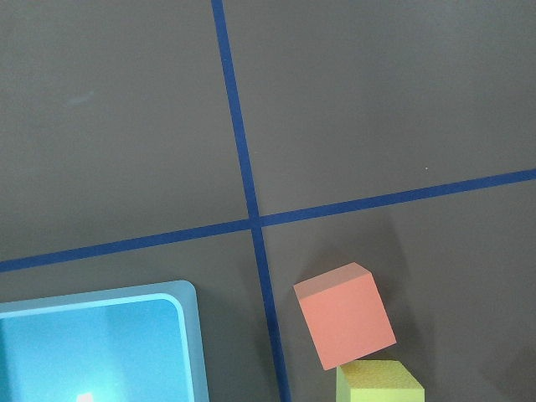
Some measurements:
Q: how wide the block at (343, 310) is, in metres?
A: I'd say 0.063 metres.
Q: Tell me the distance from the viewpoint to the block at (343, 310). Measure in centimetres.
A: 31.3 centimetres from the camera.
